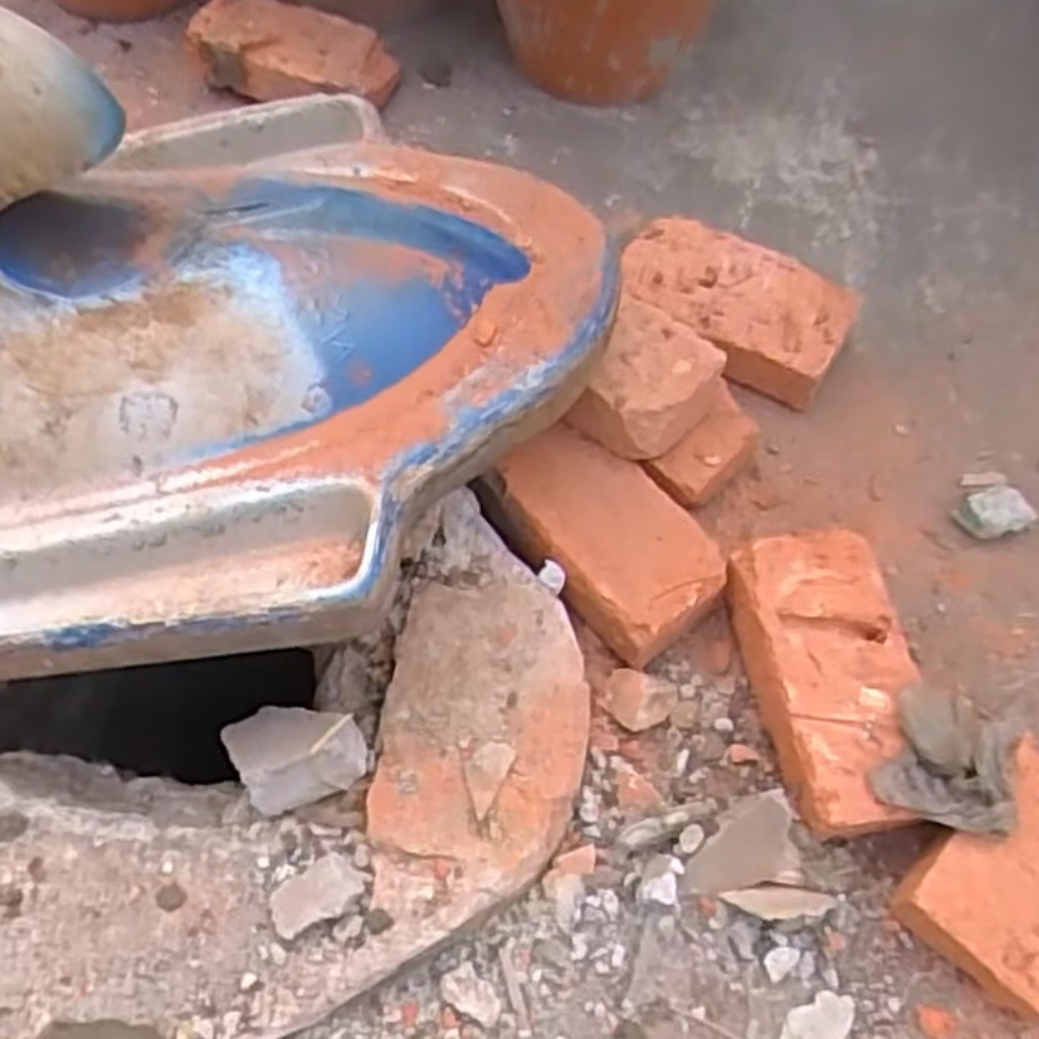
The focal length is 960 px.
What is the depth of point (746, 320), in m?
0.62
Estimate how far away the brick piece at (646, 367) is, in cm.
56.7
